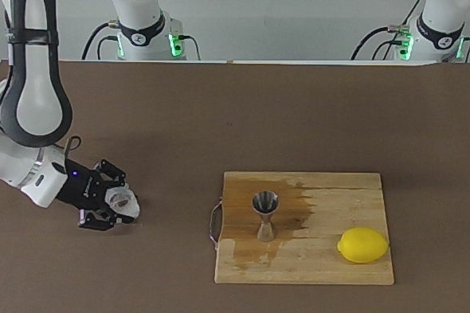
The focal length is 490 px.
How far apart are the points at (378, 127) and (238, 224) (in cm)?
40.7
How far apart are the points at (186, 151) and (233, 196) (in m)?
0.167
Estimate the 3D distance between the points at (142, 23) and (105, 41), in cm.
21.6
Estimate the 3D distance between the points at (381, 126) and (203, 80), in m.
0.447
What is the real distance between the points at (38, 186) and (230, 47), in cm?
133.9
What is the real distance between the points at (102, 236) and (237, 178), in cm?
28.8
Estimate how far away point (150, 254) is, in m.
0.937
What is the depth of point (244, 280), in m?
0.898
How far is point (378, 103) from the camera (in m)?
1.172
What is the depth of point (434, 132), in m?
1.119
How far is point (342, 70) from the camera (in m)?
1.240
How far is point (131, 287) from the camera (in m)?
0.897
